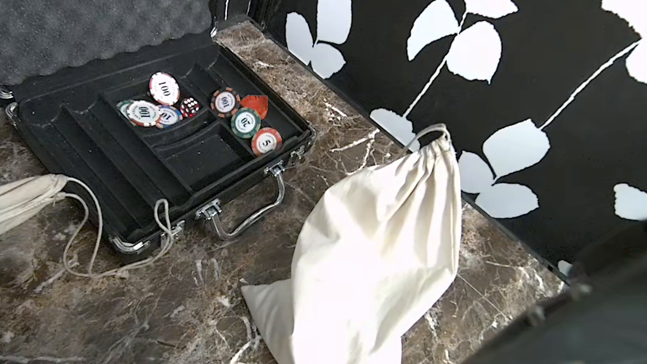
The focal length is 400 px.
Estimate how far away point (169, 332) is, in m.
0.374
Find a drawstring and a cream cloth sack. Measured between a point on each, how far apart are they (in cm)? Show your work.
Drawstring: pixel (163, 203), depth ≈ 39.0 cm
Cream cloth sack: pixel (379, 240), depth ≈ 39.5 cm
Gap in the image plane ≈ 21.2 cm
Depth gap = 39.5 - 39.0 = 0.5 cm
Distance = √(gap in the image plane² + depth gap²) = √(21.2² + 0.5²) = 21.2 cm
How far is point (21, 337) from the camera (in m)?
0.334
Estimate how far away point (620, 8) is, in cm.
47.7
